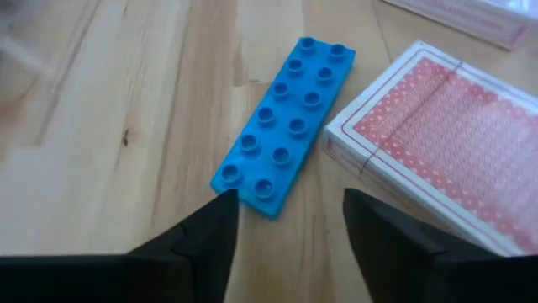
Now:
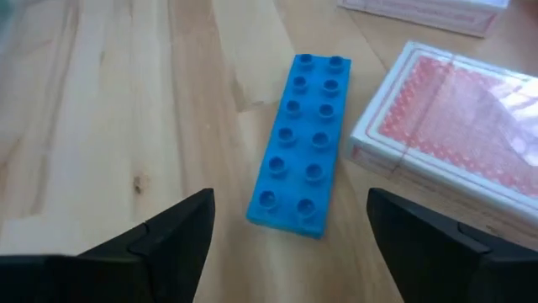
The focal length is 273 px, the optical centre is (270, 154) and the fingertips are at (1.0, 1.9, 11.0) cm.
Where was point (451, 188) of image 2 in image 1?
[411, 200]
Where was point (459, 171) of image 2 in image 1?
[423, 184]
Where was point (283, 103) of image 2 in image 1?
[273, 84]
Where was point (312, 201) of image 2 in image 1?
[271, 182]
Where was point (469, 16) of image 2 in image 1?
[498, 24]
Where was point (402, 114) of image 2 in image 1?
[384, 114]
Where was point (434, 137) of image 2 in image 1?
[409, 144]
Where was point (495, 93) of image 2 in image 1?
[491, 110]
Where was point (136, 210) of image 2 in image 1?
[119, 160]
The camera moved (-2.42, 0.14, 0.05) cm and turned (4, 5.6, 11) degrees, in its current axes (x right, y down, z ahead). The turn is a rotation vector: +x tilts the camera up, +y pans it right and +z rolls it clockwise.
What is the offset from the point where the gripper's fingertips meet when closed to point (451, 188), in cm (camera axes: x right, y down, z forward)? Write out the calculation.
Same point in image 1: (411, 200)
Lens distortion: small
Without the rotation = (411, 200) rotated by (-4, -5.6, -11) degrees = (388, 193)
Parallax in x = 388 - 451 = -63 px
Pixels from centre = 388 - 270 = 118 px
Depth = (focal length * move right - pixels from centre * move ahead) / parallax = (273 * (-2.42) - 118 * 0.05) / (-63) = (-660.66 - 5.9) / (-63) = -666.56 / (-63) = 10.6 cm
Right of the camera = (x - centre x) * depth / focal length = (451 - 270) * 10.6 / 273 = 7.0 cm
Down from the camera = (y - centre y) * depth / focal length = (188 - 154) * 10.6 / 273 = 1.3 cm
From the fingertips = (right, down, depth) - fingertips = (7.0, 1.3, 10.6) - (1.0, 1.9, 11.0) = (6.0, -0.6, -0.4) cm
Between the fingers? no
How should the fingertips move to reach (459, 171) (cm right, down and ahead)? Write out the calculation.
Same point in image 1: (423, 184)
Lens distortion: small
Without the rotation = (423, 184) rotated by (-4, -5.6, -11) degrees = (395, 175)
Parallax in x = 395 - 459 = -64 px
Pixels from centre = 395 - 270 = 125 px
Depth = (focal length * move right - pixels from centre * move ahead) / parallax = (273 * (-2.42) - 125 * 0.05) / (-64) = (-660.66 - 6.25) / (-64) = -666.91 / (-64) = 10.4 cm
Right of the camera = (x - centre x) * depth / focal length = (459 - 270) * 10.4 / 273 = 7.2 cm
Down from the camera = (y - centre y) * depth / focal length = (171 - 154) * 10.4 / 273 = 0.6 cm
From the fingertips = (right, down, depth) - fingertips = (7.2, 0.6, 10.4) - (1.0, 1.9, 11.0) = (6.2, -1.3, -0.6) cm
Between the fingers? no
